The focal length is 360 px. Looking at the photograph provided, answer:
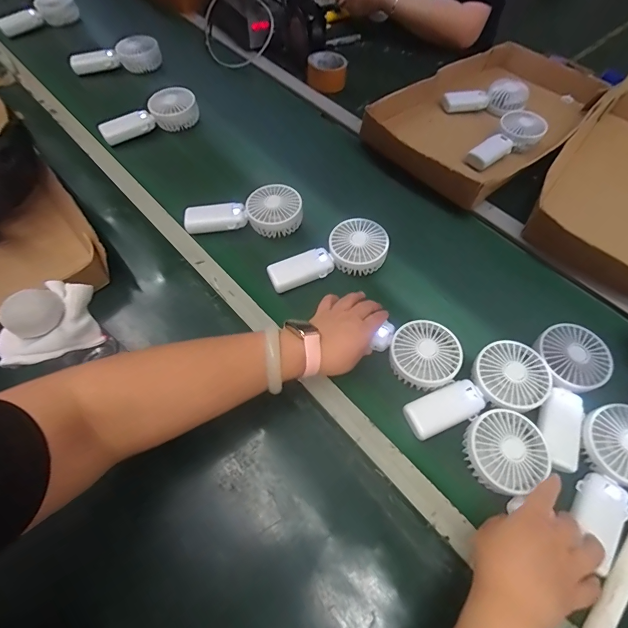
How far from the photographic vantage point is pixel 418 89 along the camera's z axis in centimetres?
73.8

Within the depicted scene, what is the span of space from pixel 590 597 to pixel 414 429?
20.3cm

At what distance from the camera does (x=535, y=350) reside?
0.461 metres

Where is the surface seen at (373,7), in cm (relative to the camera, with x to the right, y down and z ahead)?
(14.7, -75.3, 88.2)

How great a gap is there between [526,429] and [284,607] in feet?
1.030

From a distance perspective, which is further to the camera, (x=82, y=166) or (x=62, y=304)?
(x=82, y=166)

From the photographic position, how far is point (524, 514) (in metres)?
0.338

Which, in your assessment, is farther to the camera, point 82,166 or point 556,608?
point 82,166

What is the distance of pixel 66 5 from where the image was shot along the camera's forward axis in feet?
2.865

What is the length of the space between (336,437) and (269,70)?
0.851m

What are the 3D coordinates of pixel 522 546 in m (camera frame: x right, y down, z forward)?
(0.186, 0.206, 0.315)

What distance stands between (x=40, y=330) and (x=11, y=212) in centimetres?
33.3

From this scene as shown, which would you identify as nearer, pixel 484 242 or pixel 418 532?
pixel 418 532

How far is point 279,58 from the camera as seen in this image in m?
0.902

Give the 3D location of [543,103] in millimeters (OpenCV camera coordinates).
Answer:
(493, -453, 756)

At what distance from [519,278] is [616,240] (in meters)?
0.251

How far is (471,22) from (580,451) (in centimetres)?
98.8

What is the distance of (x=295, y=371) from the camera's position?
386 millimetres

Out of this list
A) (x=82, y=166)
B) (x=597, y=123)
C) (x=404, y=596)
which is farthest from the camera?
(x=597, y=123)

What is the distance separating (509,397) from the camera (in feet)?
1.383

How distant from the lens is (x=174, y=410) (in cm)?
32.8

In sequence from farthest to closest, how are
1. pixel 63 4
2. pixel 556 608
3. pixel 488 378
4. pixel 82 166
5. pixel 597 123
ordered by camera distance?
pixel 63 4 → pixel 597 123 → pixel 82 166 → pixel 488 378 → pixel 556 608

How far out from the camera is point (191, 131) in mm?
768
